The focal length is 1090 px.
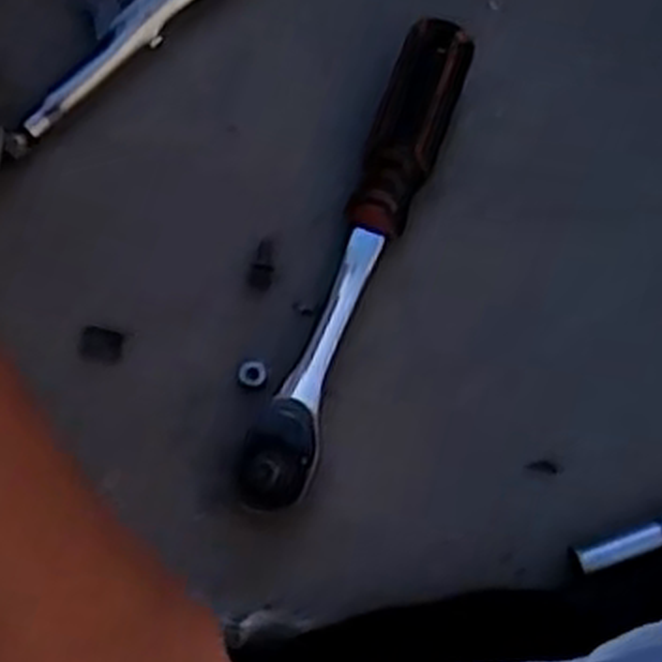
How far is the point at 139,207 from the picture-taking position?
1.775ft

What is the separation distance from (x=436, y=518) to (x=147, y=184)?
0.21 metres

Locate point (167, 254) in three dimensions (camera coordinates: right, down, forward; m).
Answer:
(-0.080, -0.038, 0.537)

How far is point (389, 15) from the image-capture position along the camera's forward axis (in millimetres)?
562

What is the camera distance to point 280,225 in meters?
0.54

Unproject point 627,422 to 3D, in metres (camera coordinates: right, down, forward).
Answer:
(0.138, 0.043, 0.510)

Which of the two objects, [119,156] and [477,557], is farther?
[119,156]

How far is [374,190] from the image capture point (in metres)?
0.52

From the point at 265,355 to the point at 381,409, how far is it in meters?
0.06

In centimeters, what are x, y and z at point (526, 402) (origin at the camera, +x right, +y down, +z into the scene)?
(9.2, 3.3, 51.5)

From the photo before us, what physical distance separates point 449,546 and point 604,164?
19.7 centimetres

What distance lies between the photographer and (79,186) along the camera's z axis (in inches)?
21.35

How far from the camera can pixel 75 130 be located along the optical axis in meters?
0.55

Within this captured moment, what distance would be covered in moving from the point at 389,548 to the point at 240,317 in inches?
5.12

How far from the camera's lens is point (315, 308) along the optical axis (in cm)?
53.5

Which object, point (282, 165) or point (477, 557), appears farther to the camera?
point (282, 165)

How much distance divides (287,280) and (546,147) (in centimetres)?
14.1

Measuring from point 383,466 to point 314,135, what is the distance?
0.557 feet

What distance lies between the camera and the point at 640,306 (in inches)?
20.44

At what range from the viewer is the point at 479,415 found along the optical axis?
514 mm
